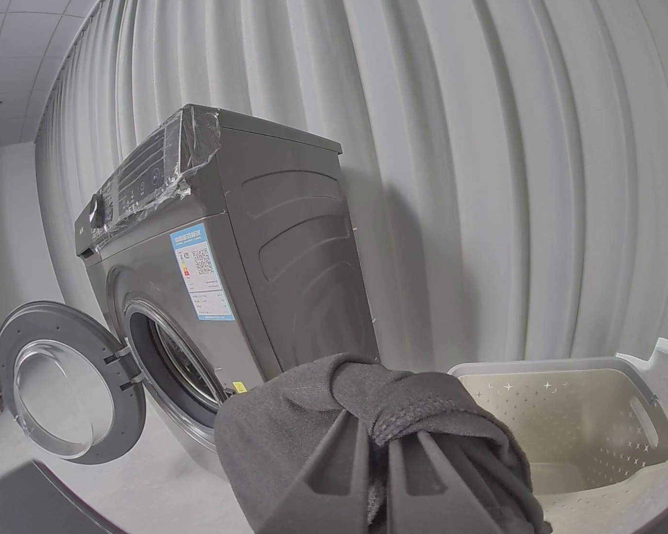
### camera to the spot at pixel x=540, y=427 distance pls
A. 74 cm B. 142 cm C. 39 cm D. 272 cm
C.

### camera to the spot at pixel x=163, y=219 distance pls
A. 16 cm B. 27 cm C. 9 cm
B.

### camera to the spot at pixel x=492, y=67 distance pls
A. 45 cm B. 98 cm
A.

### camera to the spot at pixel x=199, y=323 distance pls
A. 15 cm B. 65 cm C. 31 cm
C.

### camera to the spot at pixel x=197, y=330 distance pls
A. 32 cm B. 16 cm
A.

